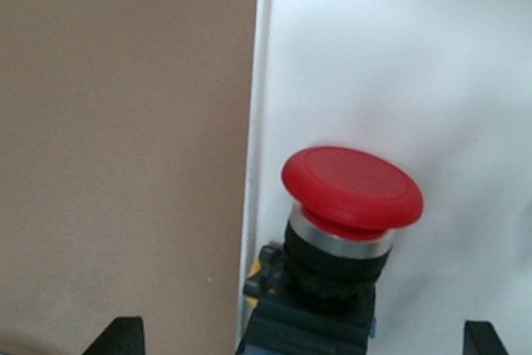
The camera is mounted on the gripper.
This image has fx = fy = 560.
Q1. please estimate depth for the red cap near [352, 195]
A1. About 5.6 in.

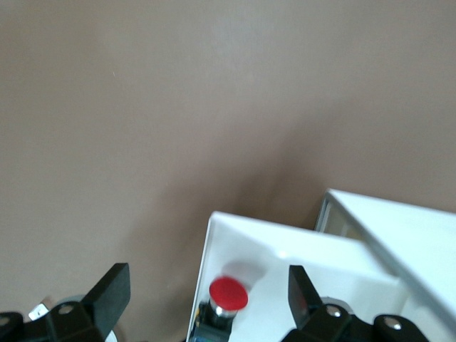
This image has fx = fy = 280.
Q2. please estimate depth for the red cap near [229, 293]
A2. About 10.1 in.

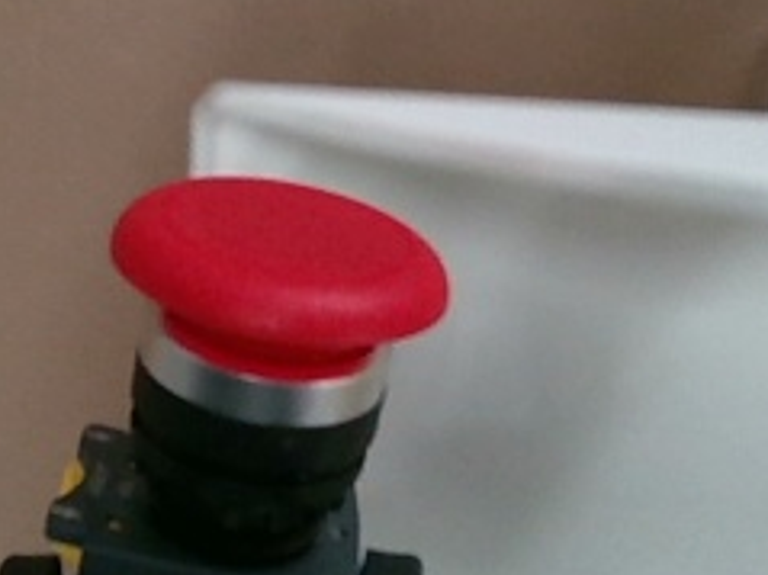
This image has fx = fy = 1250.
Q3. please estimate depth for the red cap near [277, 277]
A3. About 5.4 in.

